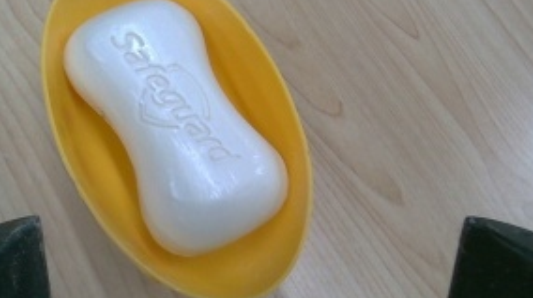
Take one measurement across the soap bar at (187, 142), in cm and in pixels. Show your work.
True span ≈ 8.8 cm
Endpoints: (116, 7), (237, 237)
Apparent span = √((237 - 116)² + (237 - 7)²) = 260 px
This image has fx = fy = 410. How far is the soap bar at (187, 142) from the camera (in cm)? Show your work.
Depth = focal length · true span / apparent span = 410 · 8.8 / 260 = 13.9 cm
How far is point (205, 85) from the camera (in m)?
0.136
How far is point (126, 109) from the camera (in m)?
0.132
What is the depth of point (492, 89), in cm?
20.7
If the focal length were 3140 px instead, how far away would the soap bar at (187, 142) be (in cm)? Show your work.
Depth = focal length · true span / apparent span = 3140 · 8.8 / 260 = 106.3 cm
